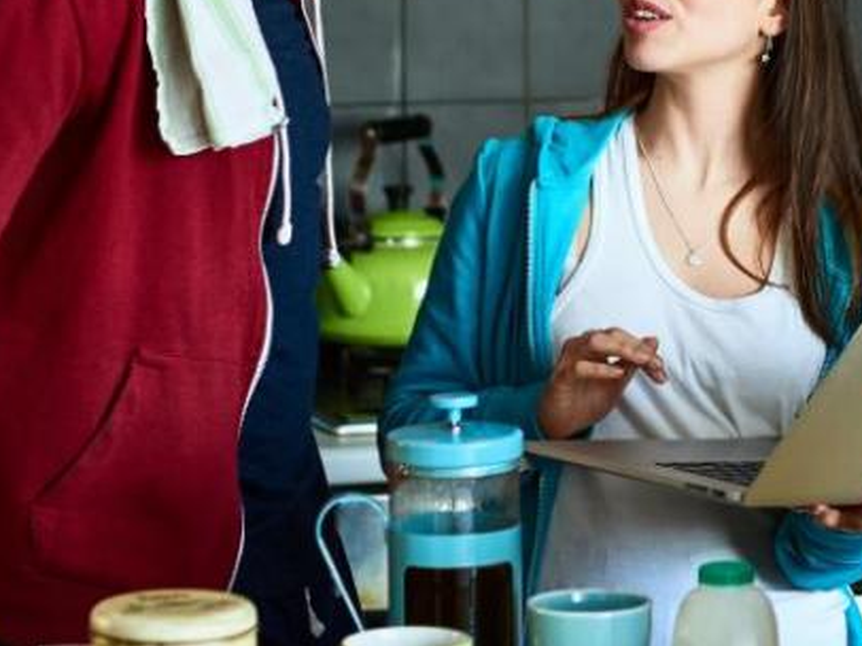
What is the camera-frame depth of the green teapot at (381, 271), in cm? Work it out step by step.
Edges: (396, 210), (357, 347)
Real size across the view ≈ 16.7 cm
Size in pixels = √((396 - 357)² + (347 - 210)²) = 142 px
Focal length ≈ 2620 px
Depth = focal length × real size / size in pixels = 2620 × 16.7 / 142 = 308.1 cm
